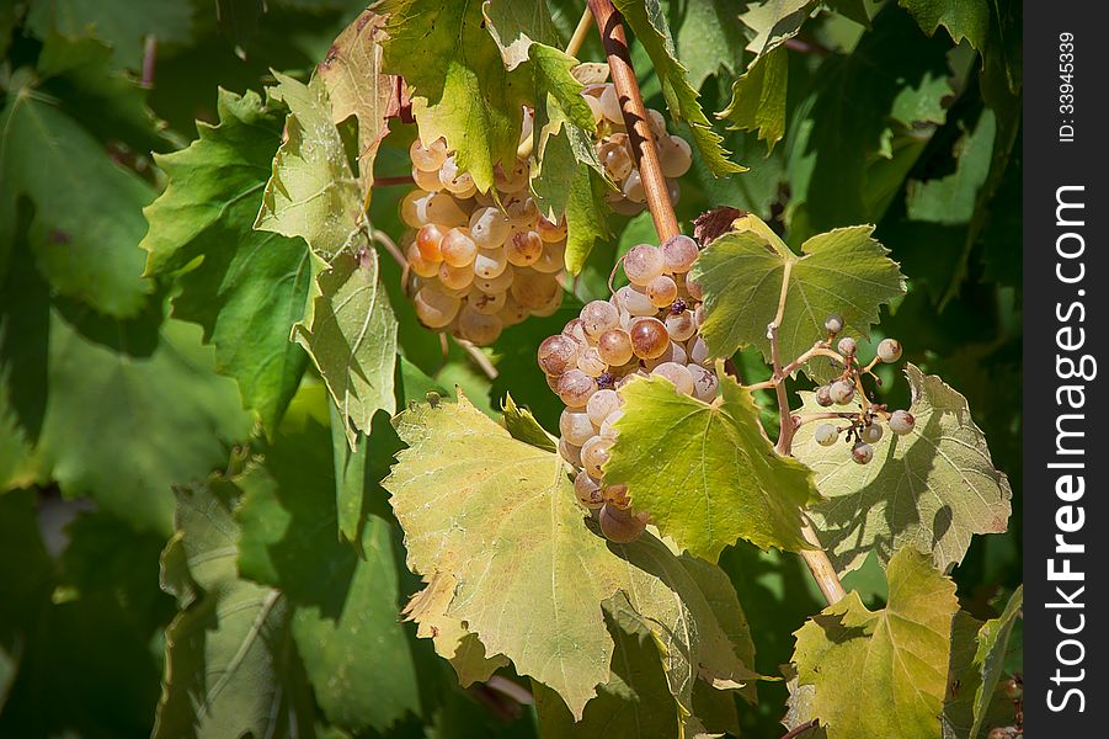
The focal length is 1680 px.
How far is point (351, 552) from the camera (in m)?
0.841
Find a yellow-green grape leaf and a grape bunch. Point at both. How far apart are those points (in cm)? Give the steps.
Yellow-green grape leaf: pixel (542, 559), depth: about 63.5 cm
Grape bunch: pixel (619, 359), depth: about 63.0 cm
Gap across the image: about 8.1 cm
Depth gap = 63.5 - 63.0 = 0.5 cm
Straight-line distance = sqrt(gap across the image^2 + depth gap^2) = sqrt(8.1^2 + 0.5^2) = 8.1 cm
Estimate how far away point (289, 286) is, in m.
0.781
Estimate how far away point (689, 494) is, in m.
0.605
